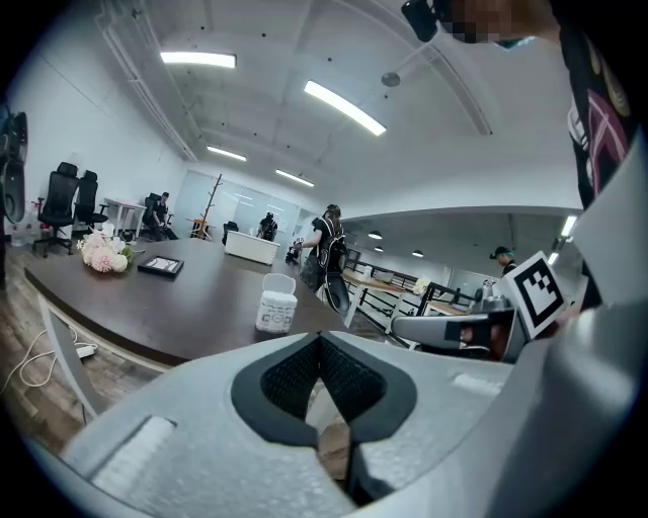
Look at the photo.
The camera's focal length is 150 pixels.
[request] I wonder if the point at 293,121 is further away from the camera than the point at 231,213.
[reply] No.
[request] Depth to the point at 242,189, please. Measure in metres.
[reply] 4.76
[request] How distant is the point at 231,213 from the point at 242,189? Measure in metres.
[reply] 0.96
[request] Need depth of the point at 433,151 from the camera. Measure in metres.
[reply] 2.20
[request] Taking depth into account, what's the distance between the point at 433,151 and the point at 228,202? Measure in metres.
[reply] 5.84
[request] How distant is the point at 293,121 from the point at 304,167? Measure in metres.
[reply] 1.88
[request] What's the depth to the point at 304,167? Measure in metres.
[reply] 4.83
